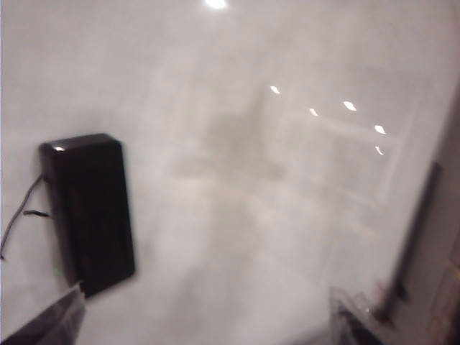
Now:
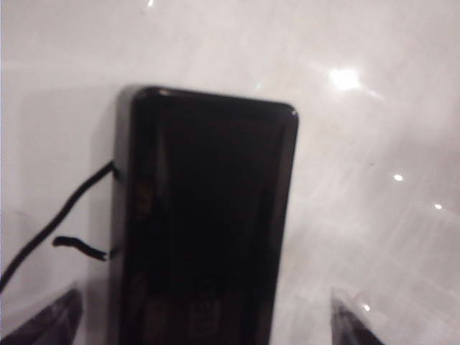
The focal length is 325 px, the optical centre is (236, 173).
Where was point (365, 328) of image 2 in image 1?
on the gripper
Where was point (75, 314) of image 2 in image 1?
on the gripper
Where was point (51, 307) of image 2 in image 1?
on the gripper
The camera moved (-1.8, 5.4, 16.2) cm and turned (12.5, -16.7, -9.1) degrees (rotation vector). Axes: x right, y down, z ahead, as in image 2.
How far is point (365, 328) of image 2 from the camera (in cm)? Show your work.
Match in image 1: it moves with the camera, so can't triangulate
Estimated depth ≈ 8.5 cm
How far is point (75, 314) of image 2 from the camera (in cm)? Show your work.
Match in image 1: it moves with the camera, so can't triangulate
Estimated depth ≈ 8.9 cm
